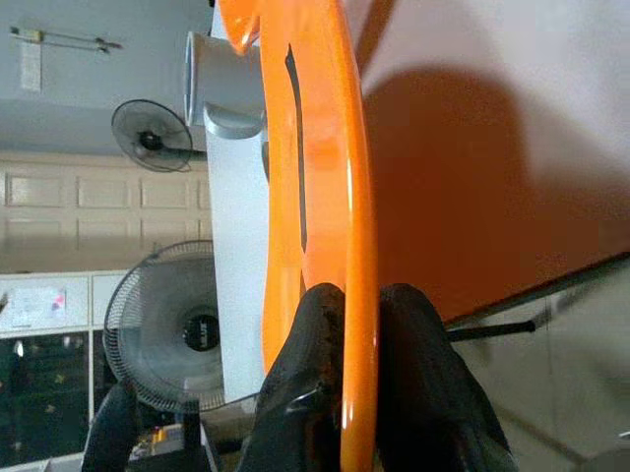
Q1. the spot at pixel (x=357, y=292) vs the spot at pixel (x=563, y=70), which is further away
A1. spot at pixel (x=563, y=70)

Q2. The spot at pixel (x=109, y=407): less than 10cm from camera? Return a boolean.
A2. False

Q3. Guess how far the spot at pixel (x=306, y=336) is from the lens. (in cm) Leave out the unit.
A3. 7.0

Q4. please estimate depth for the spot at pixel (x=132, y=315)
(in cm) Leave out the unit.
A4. 91.8

